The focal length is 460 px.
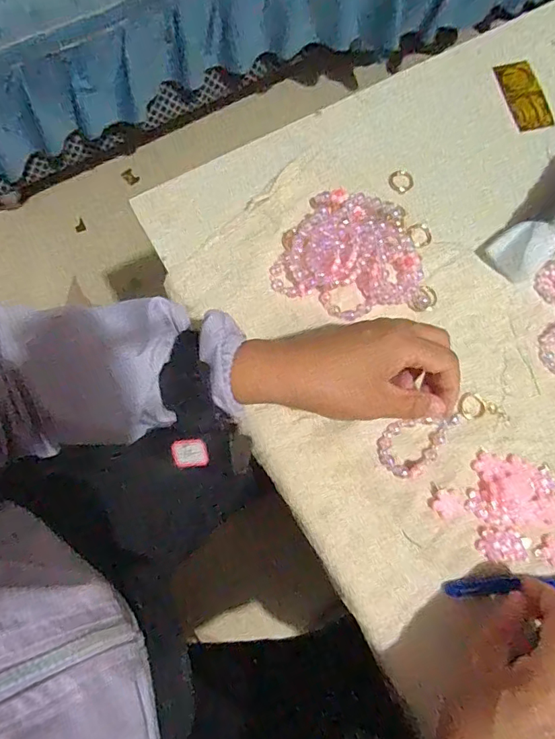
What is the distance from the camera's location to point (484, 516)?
0.357 meters

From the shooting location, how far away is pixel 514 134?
0.470 metres

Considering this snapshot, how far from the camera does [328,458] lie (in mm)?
371

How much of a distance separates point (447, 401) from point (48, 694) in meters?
0.287

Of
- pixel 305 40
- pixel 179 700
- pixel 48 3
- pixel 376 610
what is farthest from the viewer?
pixel 305 40

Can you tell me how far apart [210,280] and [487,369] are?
0.253 metres

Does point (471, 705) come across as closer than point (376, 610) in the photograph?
Yes

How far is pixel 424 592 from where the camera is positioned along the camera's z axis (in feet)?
1.121

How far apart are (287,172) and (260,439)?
25.3 cm

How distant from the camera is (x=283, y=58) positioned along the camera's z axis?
3.231ft

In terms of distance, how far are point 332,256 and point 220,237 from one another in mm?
106

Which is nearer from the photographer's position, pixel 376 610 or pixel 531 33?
pixel 376 610

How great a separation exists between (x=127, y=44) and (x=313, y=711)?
972 mm

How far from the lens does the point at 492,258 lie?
417mm

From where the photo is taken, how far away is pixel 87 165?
1027 mm

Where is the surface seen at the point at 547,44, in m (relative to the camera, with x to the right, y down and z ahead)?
(0.283, -0.338, 0.499)

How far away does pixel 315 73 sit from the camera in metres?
1.036

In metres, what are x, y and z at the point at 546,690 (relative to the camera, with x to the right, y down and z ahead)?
(0.151, 0.180, 0.250)

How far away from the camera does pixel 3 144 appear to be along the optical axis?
0.809 metres

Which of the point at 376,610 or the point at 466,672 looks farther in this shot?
the point at 376,610

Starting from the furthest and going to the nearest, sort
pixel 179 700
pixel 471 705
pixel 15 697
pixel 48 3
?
pixel 48 3 > pixel 179 700 > pixel 471 705 > pixel 15 697

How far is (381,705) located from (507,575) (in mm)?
151

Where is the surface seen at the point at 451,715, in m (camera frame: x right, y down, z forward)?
(0.105, 0.209, 0.268)
